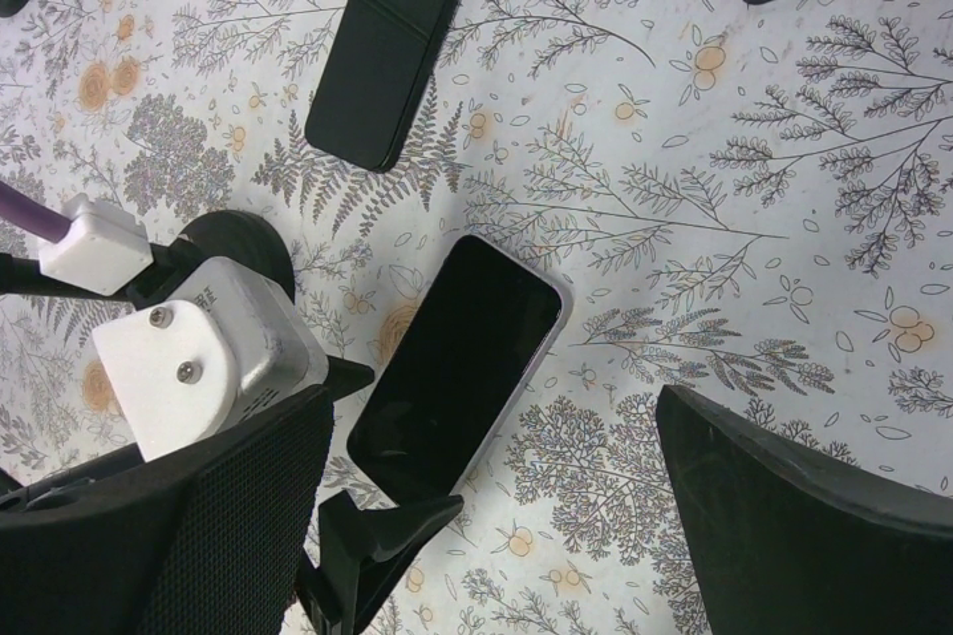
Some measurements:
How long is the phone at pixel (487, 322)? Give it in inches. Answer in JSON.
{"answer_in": 5.7}

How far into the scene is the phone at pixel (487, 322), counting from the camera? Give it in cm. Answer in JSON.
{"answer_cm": 28.9}

